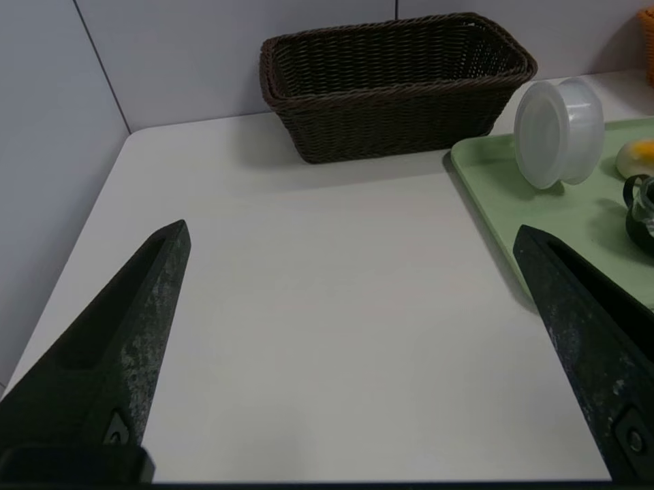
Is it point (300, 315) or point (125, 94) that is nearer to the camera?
point (300, 315)

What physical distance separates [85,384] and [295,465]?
0.246 m

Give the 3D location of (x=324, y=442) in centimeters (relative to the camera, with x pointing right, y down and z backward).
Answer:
(-0.2, 13.2, -29.3)

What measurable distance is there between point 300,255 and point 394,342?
132mm

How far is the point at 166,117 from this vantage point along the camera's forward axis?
653mm

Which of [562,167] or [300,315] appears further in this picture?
[562,167]

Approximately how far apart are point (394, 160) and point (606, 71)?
39.4 cm

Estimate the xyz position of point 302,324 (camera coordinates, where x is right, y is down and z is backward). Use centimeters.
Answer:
(-2.1, 6.7, -36.6)

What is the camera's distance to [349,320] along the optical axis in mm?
364

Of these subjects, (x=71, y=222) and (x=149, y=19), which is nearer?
(x=71, y=222)

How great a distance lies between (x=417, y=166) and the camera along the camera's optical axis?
0.517 meters

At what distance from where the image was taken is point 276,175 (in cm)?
53.1

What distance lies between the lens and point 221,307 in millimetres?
388

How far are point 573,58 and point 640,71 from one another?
0.335ft

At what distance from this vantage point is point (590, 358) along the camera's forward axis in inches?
3.55

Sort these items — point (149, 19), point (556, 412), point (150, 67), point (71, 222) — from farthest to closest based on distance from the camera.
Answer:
1. point (150, 67)
2. point (149, 19)
3. point (71, 222)
4. point (556, 412)

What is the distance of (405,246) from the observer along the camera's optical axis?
423mm

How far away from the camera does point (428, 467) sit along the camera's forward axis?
27.5 cm

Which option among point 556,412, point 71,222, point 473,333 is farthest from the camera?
point 71,222

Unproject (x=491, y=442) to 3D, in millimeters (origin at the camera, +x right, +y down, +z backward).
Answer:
(106, 127, -282)

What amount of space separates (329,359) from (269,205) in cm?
21.0

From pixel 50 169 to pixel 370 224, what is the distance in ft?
1.166

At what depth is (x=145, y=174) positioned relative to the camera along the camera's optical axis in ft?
1.844
